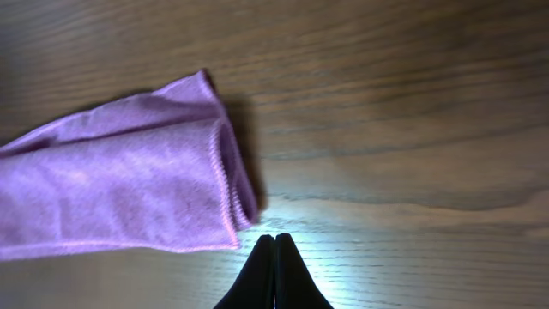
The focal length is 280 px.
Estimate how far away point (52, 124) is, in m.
0.23
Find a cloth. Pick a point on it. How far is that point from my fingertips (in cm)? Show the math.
Where the fingertips would meet: at (271, 255), depth ≈ 9.5 cm
Cloth: at (112, 179), depth ≈ 20.5 cm
Ahead = object depth − fingertip depth = 20.5 − 9.5 = 11.0 cm
Right of the fingertips ≈ -11.8 cm
Down from the fingertips ≈ -1.5 cm
Distance = √(ahead² + right² + down²) = √(11.0² + (-11.8)² + (-1.5)²) = 16.2 cm
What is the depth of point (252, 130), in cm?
18.0
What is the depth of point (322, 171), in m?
0.17
